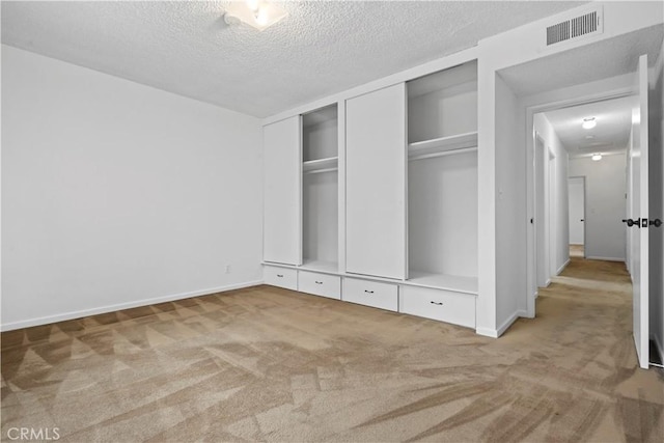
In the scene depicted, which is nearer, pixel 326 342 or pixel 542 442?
pixel 542 442

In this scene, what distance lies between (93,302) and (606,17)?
5220mm

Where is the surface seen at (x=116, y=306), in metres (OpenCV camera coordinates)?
(-2.41, 0.95, 3.73)

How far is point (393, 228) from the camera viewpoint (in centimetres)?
365

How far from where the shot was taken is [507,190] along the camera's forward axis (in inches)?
127

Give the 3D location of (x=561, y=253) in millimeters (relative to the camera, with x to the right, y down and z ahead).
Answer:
(4720, 661, 6844)

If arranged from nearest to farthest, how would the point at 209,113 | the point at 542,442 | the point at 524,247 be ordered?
the point at 542,442 < the point at 524,247 < the point at 209,113

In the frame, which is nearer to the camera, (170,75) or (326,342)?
(326,342)

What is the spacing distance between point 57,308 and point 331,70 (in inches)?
147

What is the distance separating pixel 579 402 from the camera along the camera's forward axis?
1.85m

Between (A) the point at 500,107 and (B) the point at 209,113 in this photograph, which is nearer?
(A) the point at 500,107

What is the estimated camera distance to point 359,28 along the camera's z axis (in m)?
2.81

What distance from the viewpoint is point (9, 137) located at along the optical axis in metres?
3.09

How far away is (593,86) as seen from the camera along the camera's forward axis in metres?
3.09

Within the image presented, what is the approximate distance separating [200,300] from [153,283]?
590 millimetres

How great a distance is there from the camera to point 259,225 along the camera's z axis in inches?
205

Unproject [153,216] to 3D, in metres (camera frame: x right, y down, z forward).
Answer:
(-2.17, -0.06, 4.04)

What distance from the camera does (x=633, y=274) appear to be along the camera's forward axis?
2775mm

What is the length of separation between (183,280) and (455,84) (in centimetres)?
411

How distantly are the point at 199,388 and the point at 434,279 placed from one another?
248cm

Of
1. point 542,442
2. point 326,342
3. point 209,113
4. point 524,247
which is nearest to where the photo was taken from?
point 542,442

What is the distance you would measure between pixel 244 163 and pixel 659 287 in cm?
478

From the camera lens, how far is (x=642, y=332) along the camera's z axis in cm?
225
